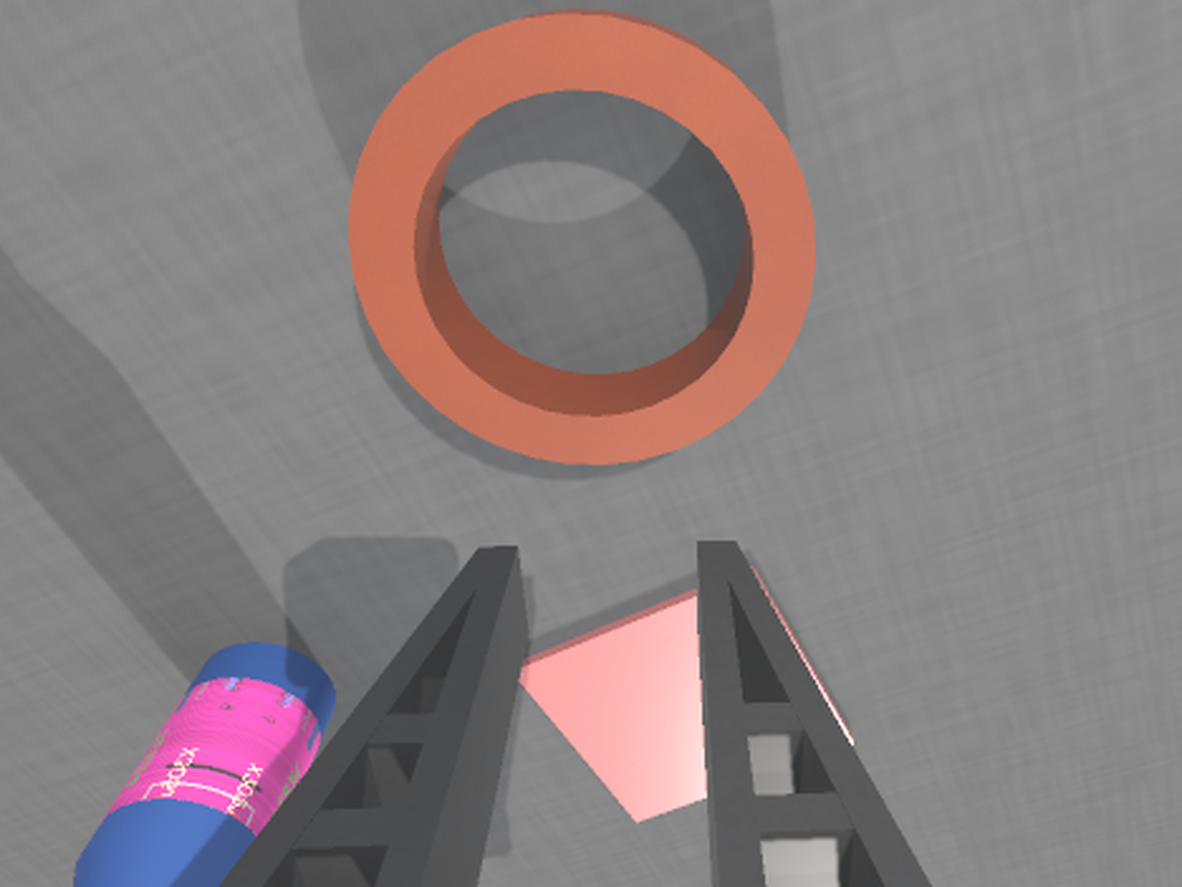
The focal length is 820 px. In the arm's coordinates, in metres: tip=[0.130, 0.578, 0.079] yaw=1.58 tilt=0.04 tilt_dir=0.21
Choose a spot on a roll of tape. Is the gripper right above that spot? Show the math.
Roll of tape: pixel (519, 382)
Spot straight below the gripper: (633, 265)
Gap right in the picture ~ -0.030 m
Gap up in the picture ~ -0.026 m
Picture right, in the arm's axes = (cos(yaw), sin(yaw)) = (cos(1.58), sin(1.58)) = (-0.009, 1.000)
Picture up, in the arm's axes = (-sin(yaw), cos(yaw)) = (-1.000, -0.009)
Move = gap right * picture right + gap up * picture up = -0.030 * (-0.009, 1.000) + (-0.026) * (-1.000, -0.009) = (0.026, -0.030) m
Goal = tip + move = (0.130, 0.578) + (0.026, -0.030) = (0.156, 0.548) m
Length of the move = sqrt(0.026**2 + (-0.030)**2) = 0.040 m
Lined up (within 0.02 m)? 0.040 >= 0.02, so no
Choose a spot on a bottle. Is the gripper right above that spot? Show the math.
Bottle: pixel (185, 817)
Spot straight below the gripper: (633, 265)
Gap right in the picture ~ -0.119 m
Gap up in the picture ~ -0.125 m
Picture right, in the arm's axes = (cos(yaw), sin(yaw)) = (cos(1.58), sin(1.58)) = (-0.009, 1.000)
Picture up, in the arm's axes = (-sin(yaw), cos(yaw)) = (-1.000, -0.009)
Move = gap right * picture right + gap up * picture up = -0.119 * (-0.009, 1.000) + (-0.125) * (-1.000, -0.009) = (0.126, -0.118) m
Goal = tip + move = (0.130, 0.578) + (0.126, -0.118) = (0.256, 0.460) m
Length of the move = sqrt(0.126**2 + (-0.118)**2) = 0.173 m
Lined up (within 0.02 m)? 0.173 >= 0.02, so no
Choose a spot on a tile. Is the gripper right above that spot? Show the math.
Tile: pixel (637, 703)
Spot straight below the gripper: (633, 265)
Gap right in the picture ~ -0.005 m
Gap up in the picture ~ -0.153 m
Picture right, in the arm's axes = (cos(yaw), sin(yaw)) = (cos(1.58), sin(1.58)) = (-0.009, 1.000)
Picture up, in the arm's axes = (-sin(yaw), cos(yaw)) = (-1.000, -0.009)
Move = gap right * picture right + gap up * picture up = -0.005 * (-0.009, 1.000) + (-0.153) * (-1.000, -0.009) = (0.153, -0.004) m
Goal = tip + move = (0.130, 0.578) + (0.153, -0.004) = (0.283, 0.574) m
Length of the move = sqrt(0.153**2 + (-0.004)**2) = 0.153 m
Lined up (within 0.02 m)? 0.153 >= 0.02, so no
